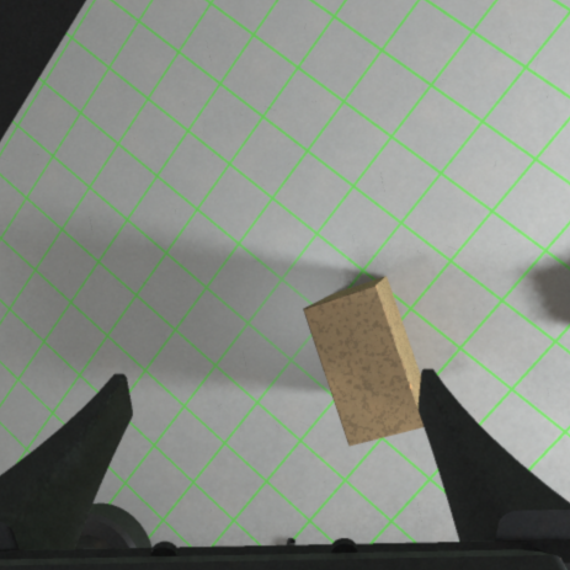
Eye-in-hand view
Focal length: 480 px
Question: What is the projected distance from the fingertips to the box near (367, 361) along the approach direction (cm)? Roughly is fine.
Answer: 9 cm more.

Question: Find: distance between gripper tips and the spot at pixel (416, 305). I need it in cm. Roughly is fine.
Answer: Roughly 21 cm.

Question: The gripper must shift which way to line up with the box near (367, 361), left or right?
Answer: Right, that's it.

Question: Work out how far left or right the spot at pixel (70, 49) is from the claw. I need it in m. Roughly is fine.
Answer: 0.18 m to the left, more or less.

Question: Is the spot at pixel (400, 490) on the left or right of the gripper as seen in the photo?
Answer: Right for the spot at pixel (400, 490).

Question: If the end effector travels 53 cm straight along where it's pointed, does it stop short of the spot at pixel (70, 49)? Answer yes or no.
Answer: No

